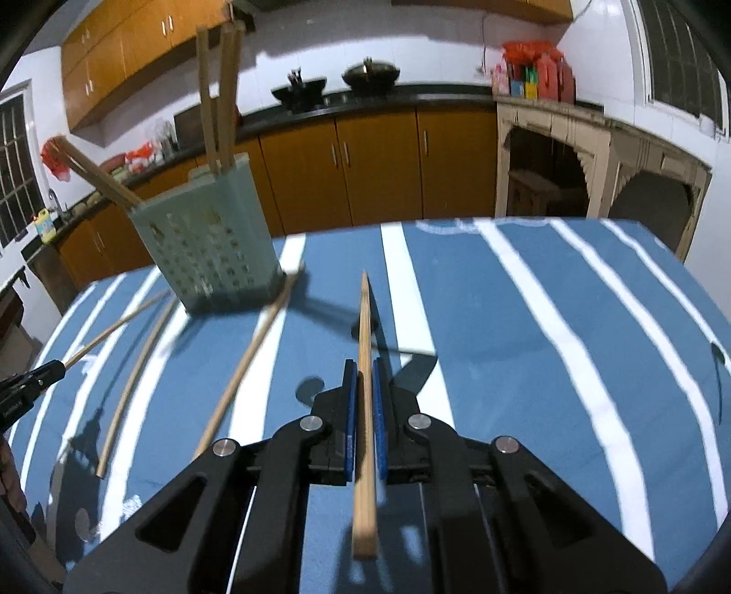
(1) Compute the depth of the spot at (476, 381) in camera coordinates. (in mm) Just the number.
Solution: 188
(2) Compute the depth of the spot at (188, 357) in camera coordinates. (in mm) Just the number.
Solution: 238
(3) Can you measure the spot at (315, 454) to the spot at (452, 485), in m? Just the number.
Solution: 0.037
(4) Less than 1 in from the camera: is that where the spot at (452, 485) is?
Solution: No
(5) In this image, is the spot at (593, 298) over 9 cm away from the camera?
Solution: Yes
